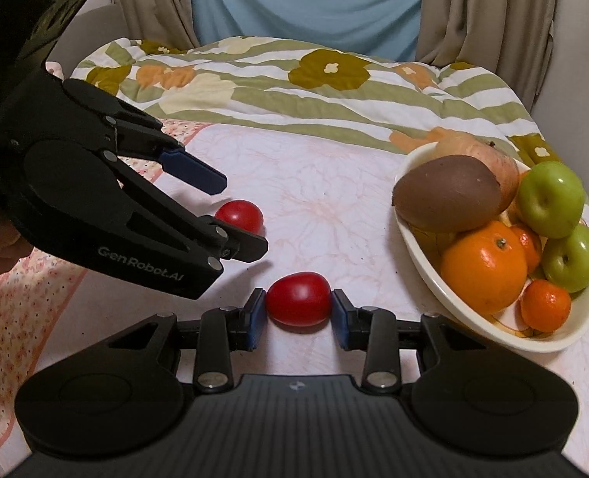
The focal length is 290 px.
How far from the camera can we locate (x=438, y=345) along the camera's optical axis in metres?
0.069

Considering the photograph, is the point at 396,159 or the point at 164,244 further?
the point at 396,159

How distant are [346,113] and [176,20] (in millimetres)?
1109

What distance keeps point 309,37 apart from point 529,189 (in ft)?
4.513

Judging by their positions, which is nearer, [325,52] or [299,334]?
[299,334]

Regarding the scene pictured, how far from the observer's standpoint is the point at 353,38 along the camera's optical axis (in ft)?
3.615

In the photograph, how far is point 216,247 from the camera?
0.117 meters

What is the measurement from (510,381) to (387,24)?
145.4 centimetres

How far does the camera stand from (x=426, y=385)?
0.172 ft

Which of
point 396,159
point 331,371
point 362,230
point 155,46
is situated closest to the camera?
point 331,371

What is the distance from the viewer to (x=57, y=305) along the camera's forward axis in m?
0.156

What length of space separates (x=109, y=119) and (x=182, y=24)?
1458 mm

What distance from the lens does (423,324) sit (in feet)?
0.278

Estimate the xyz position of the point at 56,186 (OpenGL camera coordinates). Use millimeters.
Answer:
(-75, 16, -67)

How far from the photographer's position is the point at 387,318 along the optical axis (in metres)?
0.092

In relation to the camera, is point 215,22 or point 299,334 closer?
point 299,334

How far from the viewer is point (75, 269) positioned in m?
0.177

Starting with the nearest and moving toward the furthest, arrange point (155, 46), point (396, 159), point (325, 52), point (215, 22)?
point (396, 159) < point (325, 52) < point (155, 46) < point (215, 22)

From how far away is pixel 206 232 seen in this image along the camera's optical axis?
11.4 cm

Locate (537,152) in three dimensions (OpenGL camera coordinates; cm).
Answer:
(68.5, 23.8, -56.7)

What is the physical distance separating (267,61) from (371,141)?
554 mm

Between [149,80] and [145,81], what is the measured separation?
0.014 metres

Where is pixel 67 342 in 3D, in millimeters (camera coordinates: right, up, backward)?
(-154, -71, -141)
